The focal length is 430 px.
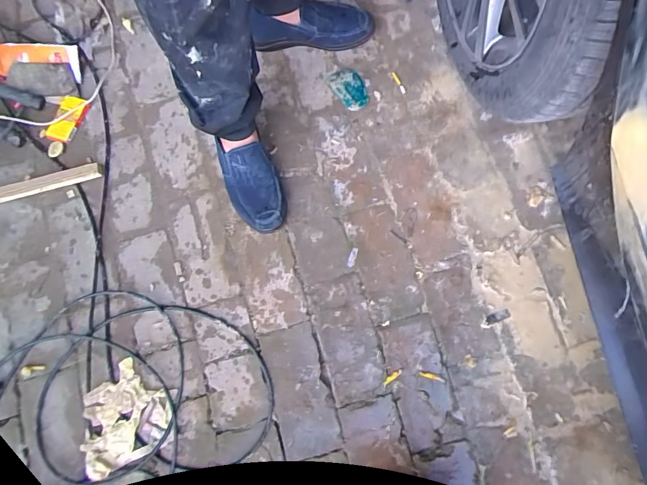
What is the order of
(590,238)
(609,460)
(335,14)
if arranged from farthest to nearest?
(335,14)
(609,460)
(590,238)

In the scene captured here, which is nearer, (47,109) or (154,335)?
(154,335)

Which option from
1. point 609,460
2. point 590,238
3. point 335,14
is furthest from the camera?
point 335,14

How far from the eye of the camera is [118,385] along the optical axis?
30.69 inches

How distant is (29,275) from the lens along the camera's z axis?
833 mm

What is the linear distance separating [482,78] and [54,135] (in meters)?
0.853

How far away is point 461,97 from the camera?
2.923 feet

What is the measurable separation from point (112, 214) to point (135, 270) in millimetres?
126

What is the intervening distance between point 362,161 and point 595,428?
2.117ft

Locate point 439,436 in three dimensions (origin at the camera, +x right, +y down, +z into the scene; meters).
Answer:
(0.206, 0.344, 0.753)

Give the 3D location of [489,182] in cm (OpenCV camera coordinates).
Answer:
(33.6, -12.1, 84.3)

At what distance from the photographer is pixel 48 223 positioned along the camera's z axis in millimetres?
853

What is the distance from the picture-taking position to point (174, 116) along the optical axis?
0.916m

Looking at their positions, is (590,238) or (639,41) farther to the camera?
(590,238)

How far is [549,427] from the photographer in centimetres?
73.3

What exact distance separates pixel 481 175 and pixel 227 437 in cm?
69.3

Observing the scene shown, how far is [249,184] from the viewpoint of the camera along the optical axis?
2.698 ft

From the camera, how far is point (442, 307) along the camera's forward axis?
0.804 meters

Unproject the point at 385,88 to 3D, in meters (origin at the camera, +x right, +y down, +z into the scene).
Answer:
(0.136, -0.335, 0.911)

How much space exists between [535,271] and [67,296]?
0.887 metres

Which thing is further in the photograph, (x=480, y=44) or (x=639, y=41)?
(x=480, y=44)

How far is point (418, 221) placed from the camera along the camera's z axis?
0.842 meters

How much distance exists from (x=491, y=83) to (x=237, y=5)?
434mm
